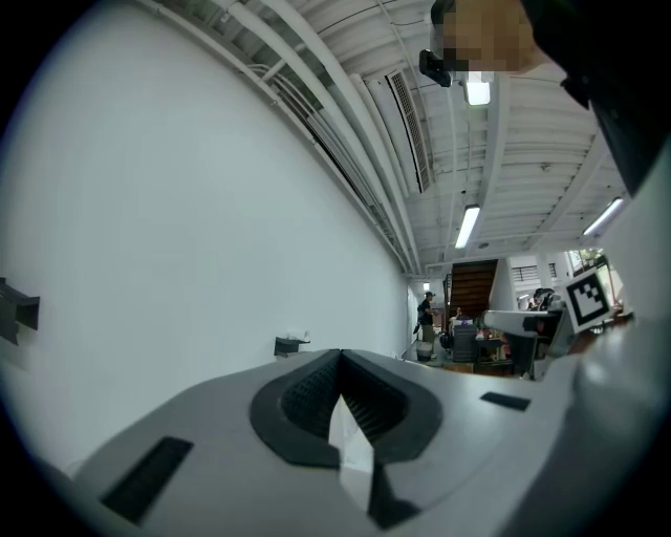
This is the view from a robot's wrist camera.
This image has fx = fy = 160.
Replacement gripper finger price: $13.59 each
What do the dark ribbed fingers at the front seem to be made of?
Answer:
They look like they are made of black rubber or a flexible plastic.
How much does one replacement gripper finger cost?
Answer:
$13.59 each
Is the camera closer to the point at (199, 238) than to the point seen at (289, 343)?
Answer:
Yes.
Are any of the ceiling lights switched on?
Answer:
Yes, several of the ceiling lights are glowing.
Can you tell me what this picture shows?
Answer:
It is a wide fisheye view from a gripper with dark ribbed fingers, looking along a white wall into a large room with exposed ceiling pipes, bright lights, a person in dark clothing and a cluttered area at the far end.
